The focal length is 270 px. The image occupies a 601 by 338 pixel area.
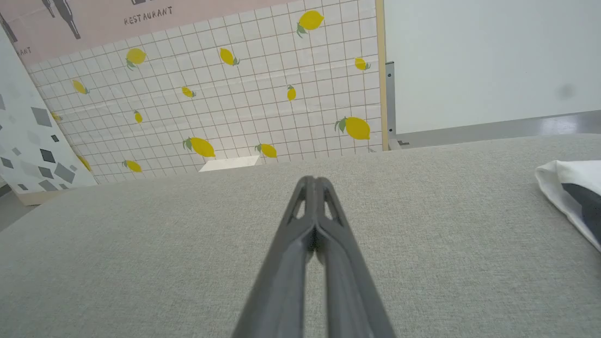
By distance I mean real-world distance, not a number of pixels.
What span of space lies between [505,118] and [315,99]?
753 mm

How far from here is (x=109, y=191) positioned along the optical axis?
0.519m

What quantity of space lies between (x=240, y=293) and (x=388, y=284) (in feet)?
0.418

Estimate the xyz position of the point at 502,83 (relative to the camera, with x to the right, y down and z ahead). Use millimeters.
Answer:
(738, -314, 936)

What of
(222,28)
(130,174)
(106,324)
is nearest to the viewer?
(106,324)

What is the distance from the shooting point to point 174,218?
14.58 inches

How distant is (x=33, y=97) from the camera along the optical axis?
1020 mm

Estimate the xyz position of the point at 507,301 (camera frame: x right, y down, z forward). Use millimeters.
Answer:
(149, 95, 188)

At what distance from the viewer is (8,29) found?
88.5 cm

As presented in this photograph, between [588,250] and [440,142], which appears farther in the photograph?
[440,142]

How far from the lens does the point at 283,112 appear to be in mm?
923

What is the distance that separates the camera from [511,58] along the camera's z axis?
2.922 ft

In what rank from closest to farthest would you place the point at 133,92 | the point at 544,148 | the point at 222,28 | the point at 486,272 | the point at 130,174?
the point at 486,272, the point at 544,148, the point at 222,28, the point at 133,92, the point at 130,174

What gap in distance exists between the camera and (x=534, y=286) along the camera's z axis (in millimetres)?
194

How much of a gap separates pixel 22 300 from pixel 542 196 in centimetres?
58.9

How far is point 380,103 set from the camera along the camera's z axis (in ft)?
2.812

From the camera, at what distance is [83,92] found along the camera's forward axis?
98.4 centimetres

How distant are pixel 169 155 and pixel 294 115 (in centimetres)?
55.3

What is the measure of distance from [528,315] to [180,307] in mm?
271

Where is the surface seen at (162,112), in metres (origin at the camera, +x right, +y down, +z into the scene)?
(-0.511, -0.209, 0.987)

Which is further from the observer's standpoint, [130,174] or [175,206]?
[130,174]

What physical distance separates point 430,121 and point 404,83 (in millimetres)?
196
